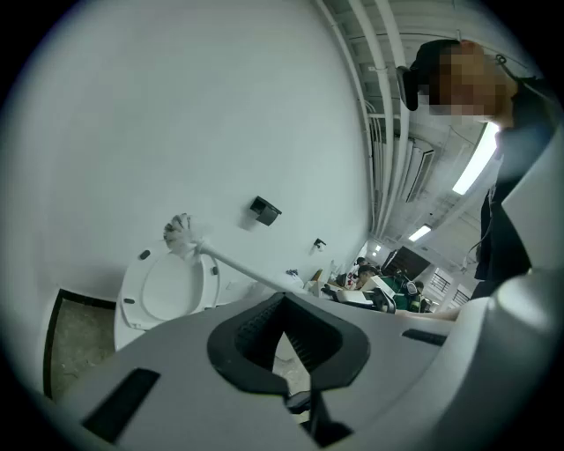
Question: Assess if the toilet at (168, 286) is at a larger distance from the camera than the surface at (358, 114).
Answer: no

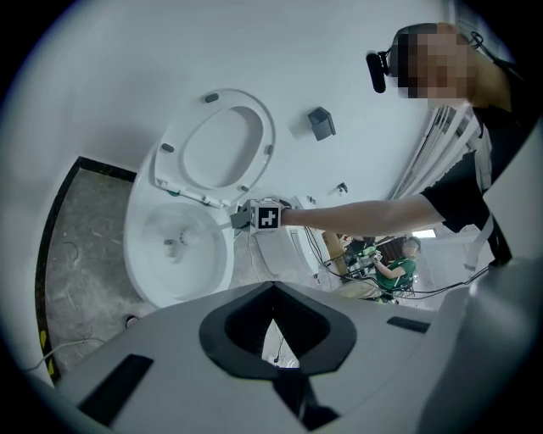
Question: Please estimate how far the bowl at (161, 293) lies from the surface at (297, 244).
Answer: 103.5 centimetres

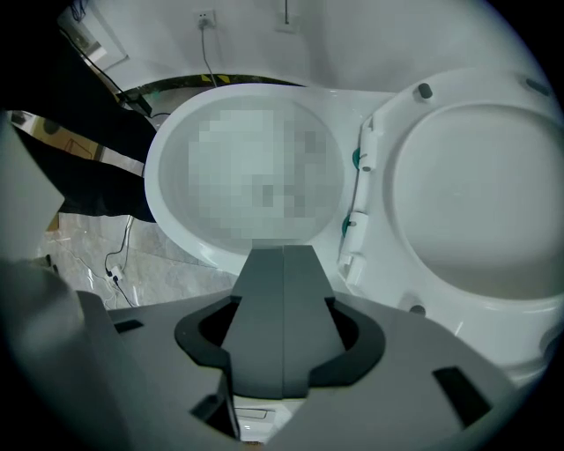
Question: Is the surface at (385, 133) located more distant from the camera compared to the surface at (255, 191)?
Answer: no

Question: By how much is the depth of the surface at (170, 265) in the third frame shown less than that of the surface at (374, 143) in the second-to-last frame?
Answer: 44.7 centimetres

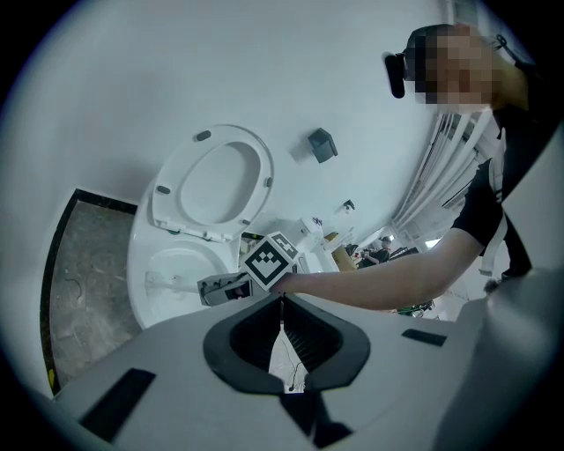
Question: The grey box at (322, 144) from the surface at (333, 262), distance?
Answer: 177.8 centimetres

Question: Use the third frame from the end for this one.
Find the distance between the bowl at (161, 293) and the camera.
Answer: 24.4 centimetres

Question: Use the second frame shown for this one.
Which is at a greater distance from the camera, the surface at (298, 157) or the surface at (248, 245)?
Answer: the surface at (248, 245)

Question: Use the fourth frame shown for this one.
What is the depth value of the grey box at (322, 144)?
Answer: 68.1 centimetres

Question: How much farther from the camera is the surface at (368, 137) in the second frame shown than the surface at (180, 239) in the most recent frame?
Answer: 49.2 centimetres

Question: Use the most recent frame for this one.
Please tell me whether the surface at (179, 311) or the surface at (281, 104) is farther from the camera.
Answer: the surface at (281, 104)

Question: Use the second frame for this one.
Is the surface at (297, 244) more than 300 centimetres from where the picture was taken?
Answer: no

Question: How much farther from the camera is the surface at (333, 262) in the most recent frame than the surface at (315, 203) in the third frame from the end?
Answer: 65.7 centimetres

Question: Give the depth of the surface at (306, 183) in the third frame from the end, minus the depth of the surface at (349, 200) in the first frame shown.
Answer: -49.6 centimetres

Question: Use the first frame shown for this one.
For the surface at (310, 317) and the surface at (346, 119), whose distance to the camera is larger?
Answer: the surface at (346, 119)

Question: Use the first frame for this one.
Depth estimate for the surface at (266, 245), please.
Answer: 114.2 centimetres

